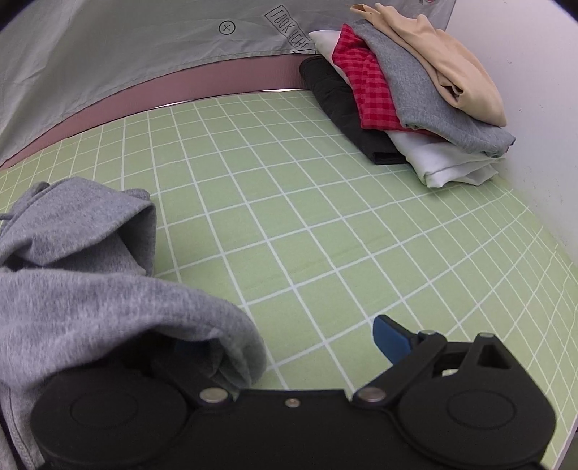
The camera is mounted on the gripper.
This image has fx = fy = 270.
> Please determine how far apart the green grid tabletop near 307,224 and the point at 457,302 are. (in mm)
About 158 millimetres.
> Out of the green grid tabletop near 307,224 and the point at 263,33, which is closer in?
The green grid tabletop near 307,224.
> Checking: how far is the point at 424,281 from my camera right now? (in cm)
About 22.1 centimetres.
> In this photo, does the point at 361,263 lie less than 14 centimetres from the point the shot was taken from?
No.
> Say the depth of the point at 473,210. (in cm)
About 30.9 centimetres.
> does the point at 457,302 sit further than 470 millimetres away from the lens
No.
